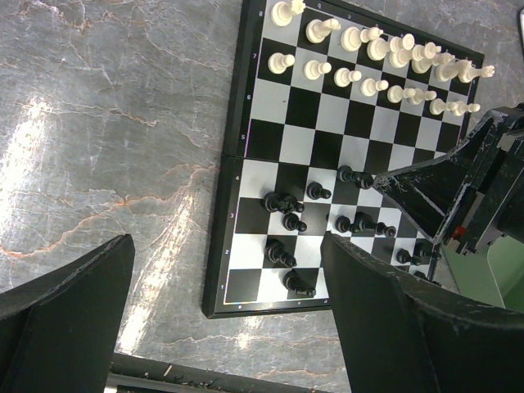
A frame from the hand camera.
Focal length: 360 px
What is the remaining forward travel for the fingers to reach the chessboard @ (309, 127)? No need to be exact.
Around 16 centimetres forward.
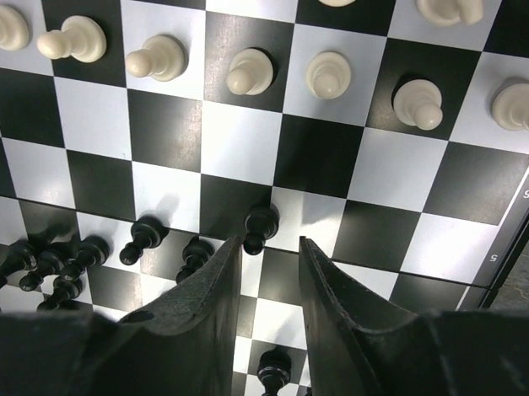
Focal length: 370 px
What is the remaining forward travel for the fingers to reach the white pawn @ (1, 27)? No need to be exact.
Around 5 centimetres forward.
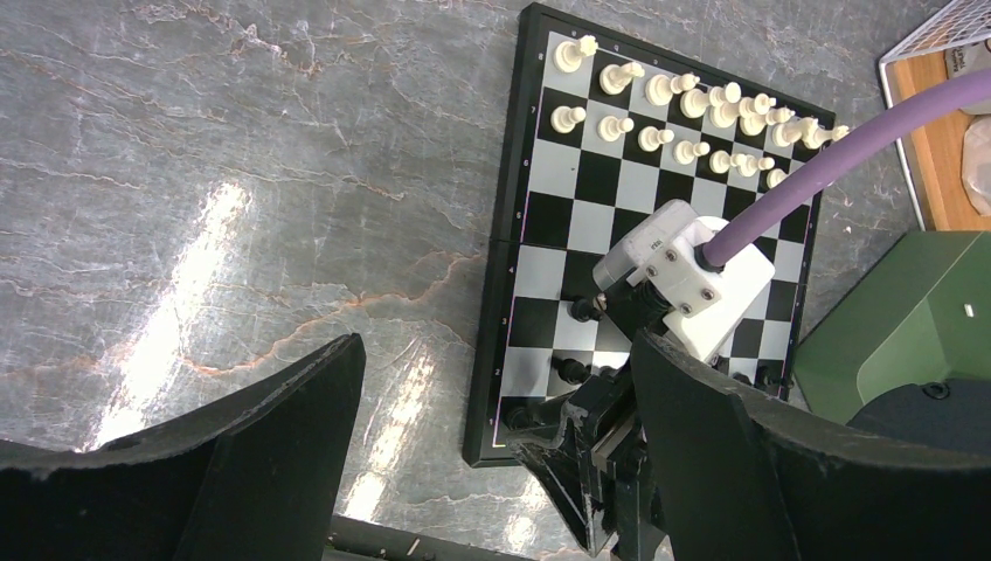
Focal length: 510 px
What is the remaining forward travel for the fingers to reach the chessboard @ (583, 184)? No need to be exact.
Around 17 centimetres forward.
